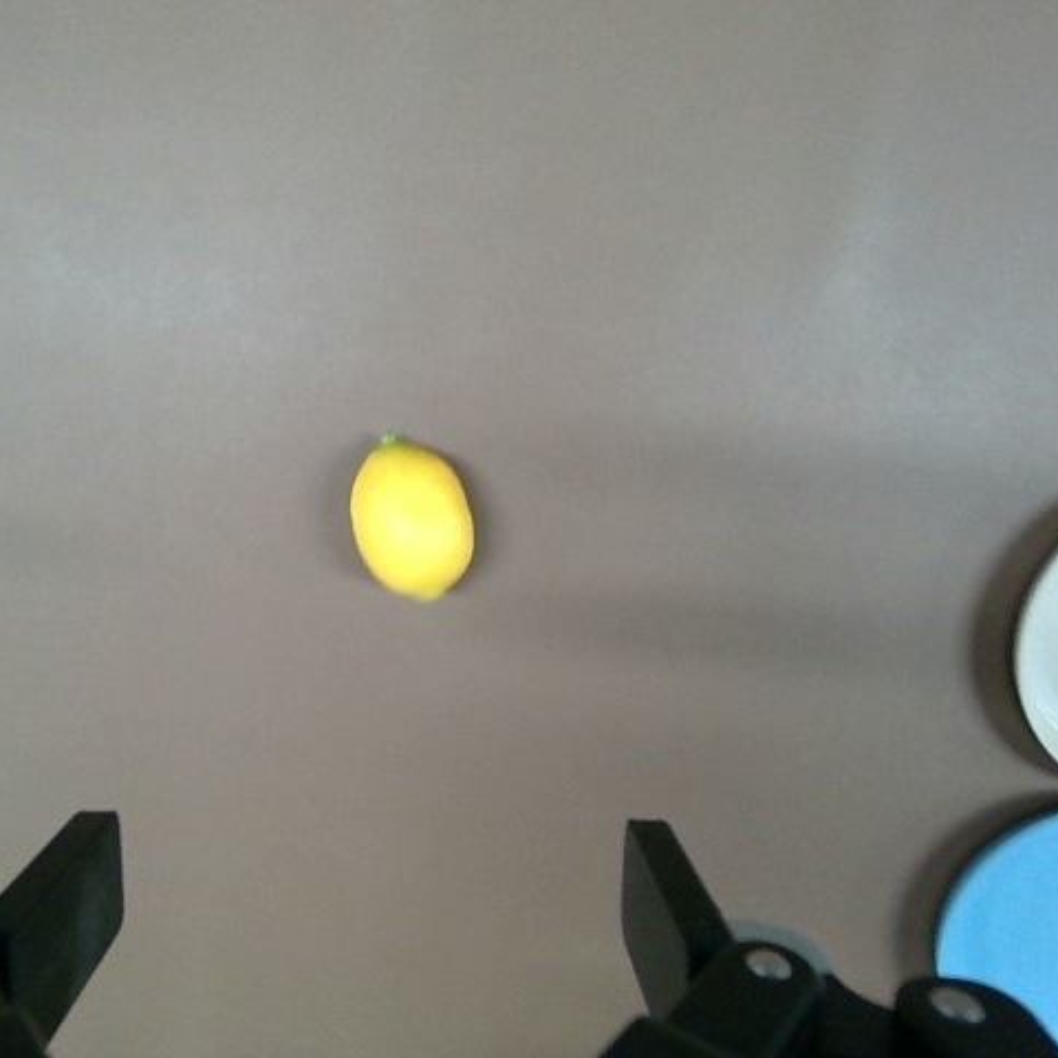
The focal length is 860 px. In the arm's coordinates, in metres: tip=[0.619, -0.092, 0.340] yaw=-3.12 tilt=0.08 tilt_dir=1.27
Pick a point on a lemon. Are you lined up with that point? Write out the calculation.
Lemon: pixel (413, 527)
Spot straight below the gripper: (423, 562)
Offset right in the image ≈ -0.006 m
Offset up in the image ≈ 0.019 m
Image right, in the arm's axes = (cos(yaw), sin(yaw)) = (cos(-3.12), sin(-3.12)) = (-1.000, -0.022)
Image up, in the arm's axes = (-sin(yaw), cos(yaw)) = (0.022, -1.000)
Move = offset right × image right + offset up × image up = -0.006 × (-1.000, -0.022) + 0.019 × (0.022, -1.000) = (0.006, -0.019) m
Goal = tip + move = (0.619, -0.092) + (0.006, -0.019) = (0.625, -0.111) m
Length of the move = √(0.006² + (-0.019)²) = 0.01992 m
Lined up (within 0.02 m)? 0.01992 < 0.02, so yes
